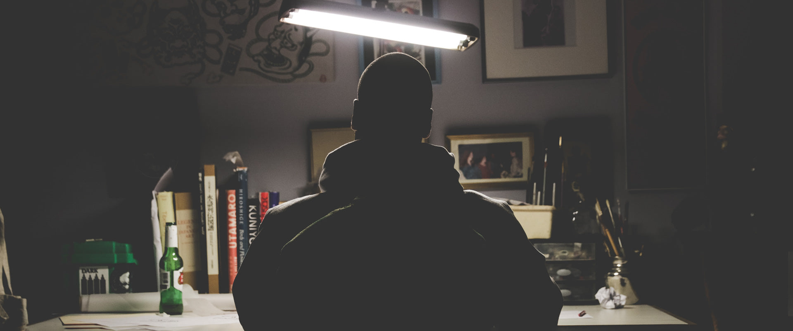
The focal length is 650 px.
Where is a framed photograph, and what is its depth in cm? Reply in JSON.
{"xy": [493, 159], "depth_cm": 191.5}
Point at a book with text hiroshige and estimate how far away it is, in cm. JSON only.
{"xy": [242, 213], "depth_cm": 176.0}
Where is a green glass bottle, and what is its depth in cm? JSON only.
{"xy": [170, 274], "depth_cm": 165.6}
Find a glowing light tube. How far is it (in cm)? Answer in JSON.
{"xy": [376, 29], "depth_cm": 151.7}
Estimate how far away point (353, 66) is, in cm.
193.8
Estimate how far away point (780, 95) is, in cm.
184.4
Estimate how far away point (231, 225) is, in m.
1.750
